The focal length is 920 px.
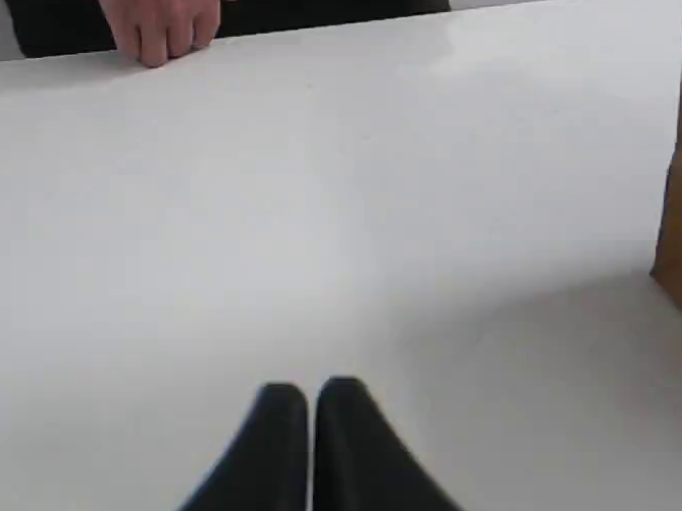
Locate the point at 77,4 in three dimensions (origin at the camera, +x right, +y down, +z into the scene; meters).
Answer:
(-0.208, -0.199, 0.715)

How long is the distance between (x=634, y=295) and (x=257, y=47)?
351mm

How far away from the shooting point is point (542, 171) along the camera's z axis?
1.595ft

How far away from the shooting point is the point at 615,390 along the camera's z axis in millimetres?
358

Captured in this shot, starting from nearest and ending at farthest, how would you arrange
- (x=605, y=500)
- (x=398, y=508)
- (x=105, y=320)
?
1. (x=398, y=508)
2. (x=605, y=500)
3. (x=105, y=320)

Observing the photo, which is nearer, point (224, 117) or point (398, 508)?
point (398, 508)

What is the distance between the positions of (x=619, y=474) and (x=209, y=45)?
442 millimetres

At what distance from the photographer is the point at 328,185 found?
492 mm

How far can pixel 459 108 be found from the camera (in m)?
0.551

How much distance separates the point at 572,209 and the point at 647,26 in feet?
0.749

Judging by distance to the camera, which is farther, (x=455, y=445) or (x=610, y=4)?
(x=610, y=4)

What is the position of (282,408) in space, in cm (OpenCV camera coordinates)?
(-0.7, 1.8, 10.9)

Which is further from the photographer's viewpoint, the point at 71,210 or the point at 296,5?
the point at 296,5

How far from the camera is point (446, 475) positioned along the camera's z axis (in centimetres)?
33.0

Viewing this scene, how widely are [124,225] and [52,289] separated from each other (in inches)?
2.25

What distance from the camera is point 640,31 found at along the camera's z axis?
619mm

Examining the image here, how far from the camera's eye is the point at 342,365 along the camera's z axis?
37.9cm

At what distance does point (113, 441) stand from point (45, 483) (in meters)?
0.029

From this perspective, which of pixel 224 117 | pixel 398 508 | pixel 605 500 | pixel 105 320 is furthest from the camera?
pixel 224 117

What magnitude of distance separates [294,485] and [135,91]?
21.73 inches

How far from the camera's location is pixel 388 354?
38.2cm

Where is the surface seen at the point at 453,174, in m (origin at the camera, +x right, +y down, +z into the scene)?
(0.060, -0.043, 0.491)

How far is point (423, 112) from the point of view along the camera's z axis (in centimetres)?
55.2
